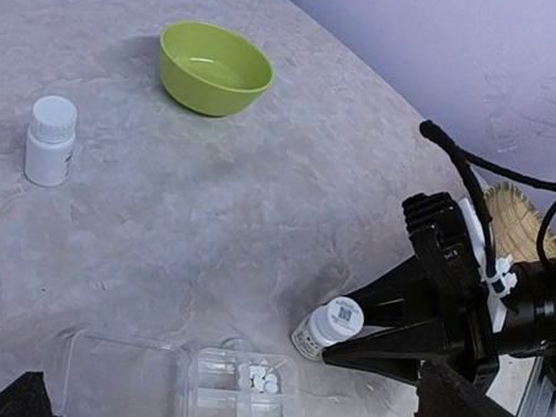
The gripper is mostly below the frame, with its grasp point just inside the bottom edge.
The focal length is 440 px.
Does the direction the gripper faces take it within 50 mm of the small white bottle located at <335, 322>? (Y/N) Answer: N
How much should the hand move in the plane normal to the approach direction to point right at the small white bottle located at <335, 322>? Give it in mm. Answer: right: 62 mm and down: 93 mm
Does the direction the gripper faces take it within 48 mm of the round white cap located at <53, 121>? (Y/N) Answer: N
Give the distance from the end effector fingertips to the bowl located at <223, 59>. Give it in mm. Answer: 389 mm
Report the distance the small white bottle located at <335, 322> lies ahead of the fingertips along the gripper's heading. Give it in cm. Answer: 11.8 cm
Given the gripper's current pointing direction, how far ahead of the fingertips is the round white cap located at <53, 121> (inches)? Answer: 7.1 in
